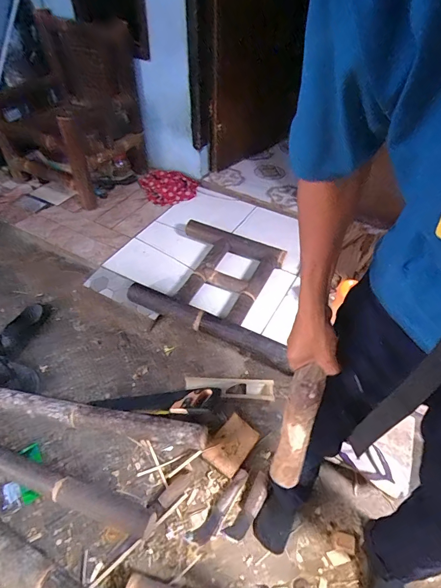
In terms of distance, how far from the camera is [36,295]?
1.442 meters

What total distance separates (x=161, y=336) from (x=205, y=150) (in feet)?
3.743

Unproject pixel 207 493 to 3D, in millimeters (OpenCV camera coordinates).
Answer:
(-39, 578, 1030)

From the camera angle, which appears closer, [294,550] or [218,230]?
[294,550]

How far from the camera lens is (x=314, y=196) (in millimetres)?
441

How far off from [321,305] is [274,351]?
2.502 feet

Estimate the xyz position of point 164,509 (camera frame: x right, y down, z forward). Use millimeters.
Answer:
(-156, 598, 986)

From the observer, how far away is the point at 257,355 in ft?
4.168

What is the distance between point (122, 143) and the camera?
170.7 cm

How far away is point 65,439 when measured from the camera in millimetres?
1118

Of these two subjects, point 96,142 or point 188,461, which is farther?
point 96,142

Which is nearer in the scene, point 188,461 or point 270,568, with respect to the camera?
point 270,568

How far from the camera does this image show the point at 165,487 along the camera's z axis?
102.5 centimetres

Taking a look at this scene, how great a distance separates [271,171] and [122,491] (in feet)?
5.510

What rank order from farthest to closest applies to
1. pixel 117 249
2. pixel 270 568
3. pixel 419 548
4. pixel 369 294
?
1. pixel 117 249
2. pixel 270 568
3. pixel 419 548
4. pixel 369 294

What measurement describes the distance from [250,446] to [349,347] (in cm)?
64.3

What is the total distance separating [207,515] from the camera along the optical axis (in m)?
0.997

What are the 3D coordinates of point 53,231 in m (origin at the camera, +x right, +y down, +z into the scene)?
(-0.772, -0.290, 1.636)

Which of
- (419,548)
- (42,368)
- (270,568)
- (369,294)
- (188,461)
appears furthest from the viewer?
(42,368)

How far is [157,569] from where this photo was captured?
2.991 ft

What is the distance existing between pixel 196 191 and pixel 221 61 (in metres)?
0.685

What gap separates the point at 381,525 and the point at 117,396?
2.814 feet

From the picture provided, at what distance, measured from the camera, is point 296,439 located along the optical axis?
58.3 cm
